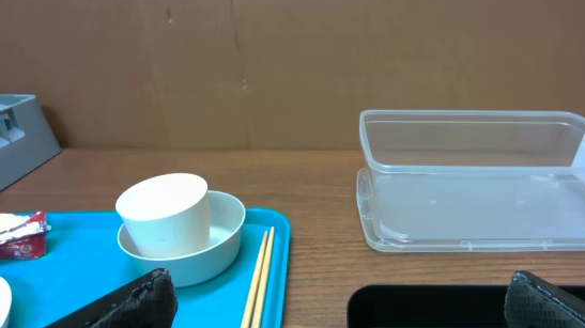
* **the white cup depth along approach from the gripper tips:** 19.6 cm
* **the teal tray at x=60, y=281 horizontal offset from tool tip:** left 27.6 cm
* **depth at the teal tray:** 33.9 cm
* **fingertip-to-small white bowl at x=196, y=267 distance:** 27.0 cm
